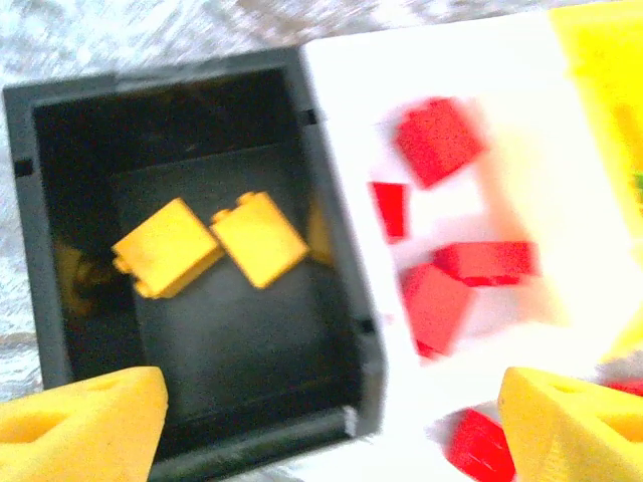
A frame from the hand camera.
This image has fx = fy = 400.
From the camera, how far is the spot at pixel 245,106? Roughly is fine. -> About 0.19 m
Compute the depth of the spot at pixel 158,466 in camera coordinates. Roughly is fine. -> About 0.16 m
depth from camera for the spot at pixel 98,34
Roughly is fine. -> About 0.24 m
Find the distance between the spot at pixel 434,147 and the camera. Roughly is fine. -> About 0.22 m
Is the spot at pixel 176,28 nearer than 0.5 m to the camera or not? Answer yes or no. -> Yes
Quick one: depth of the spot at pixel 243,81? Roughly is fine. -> About 0.17 m
